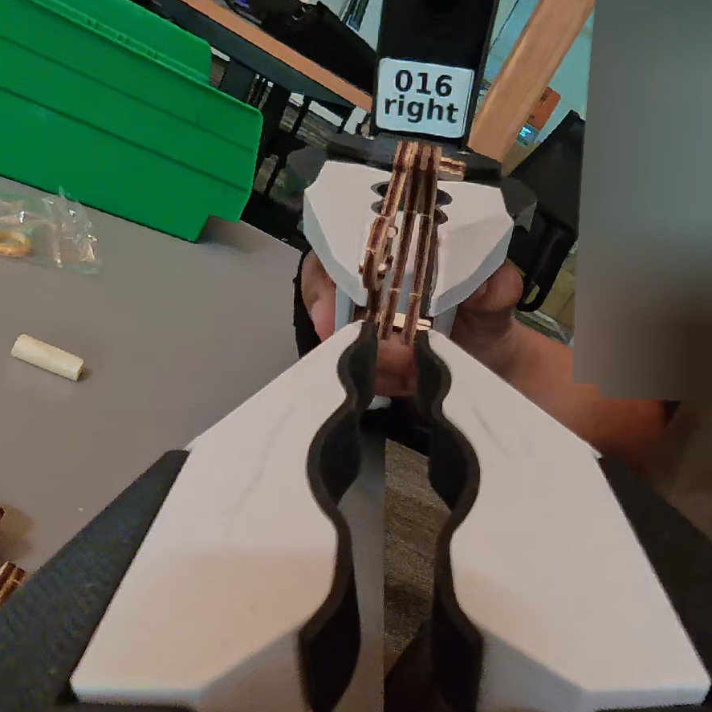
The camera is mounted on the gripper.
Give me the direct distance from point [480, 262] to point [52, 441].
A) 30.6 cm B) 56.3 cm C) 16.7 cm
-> C) 16.7 cm
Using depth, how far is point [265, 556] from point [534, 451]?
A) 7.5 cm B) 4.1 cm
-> B) 4.1 cm
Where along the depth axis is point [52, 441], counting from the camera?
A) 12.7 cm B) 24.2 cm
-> B) 24.2 cm
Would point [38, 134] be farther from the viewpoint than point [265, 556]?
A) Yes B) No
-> A) Yes
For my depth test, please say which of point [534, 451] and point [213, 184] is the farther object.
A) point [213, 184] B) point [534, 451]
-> A) point [213, 184]
